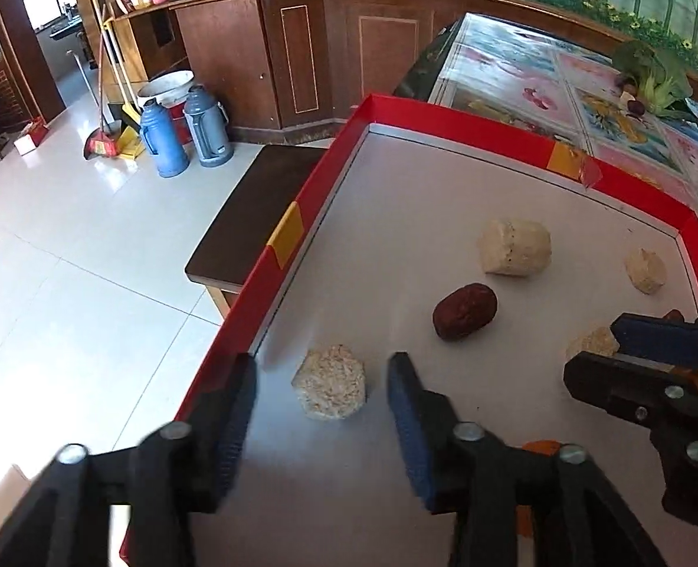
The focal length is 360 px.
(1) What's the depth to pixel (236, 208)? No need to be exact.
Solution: Around 59 cm
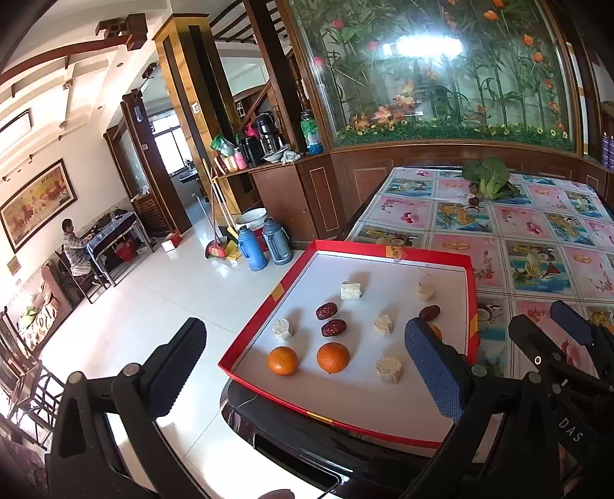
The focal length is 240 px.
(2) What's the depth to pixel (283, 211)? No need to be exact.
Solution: Around 172 cm
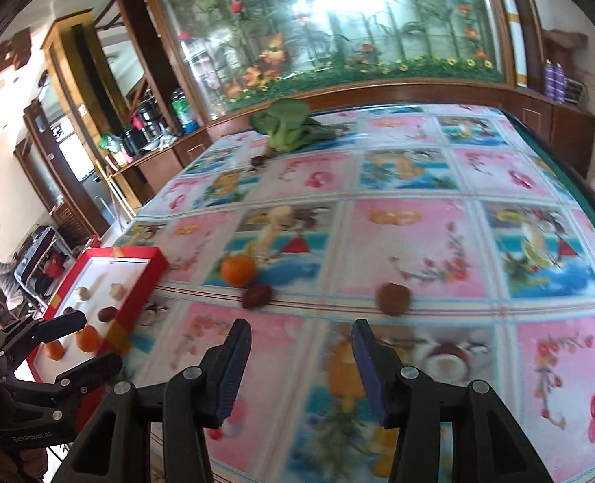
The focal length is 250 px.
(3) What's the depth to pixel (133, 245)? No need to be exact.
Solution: Around 37 cm
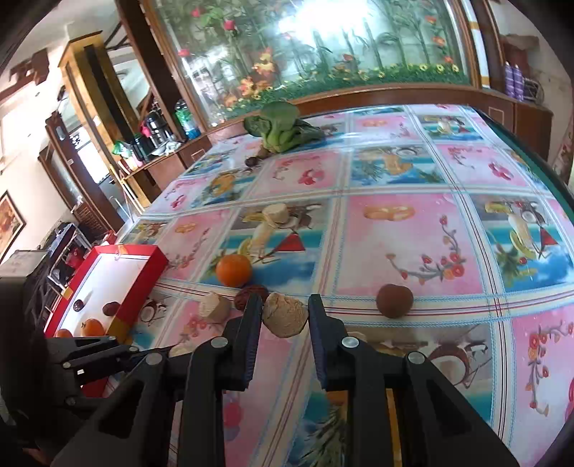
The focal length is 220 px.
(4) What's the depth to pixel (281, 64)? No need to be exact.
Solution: Around 94 cm
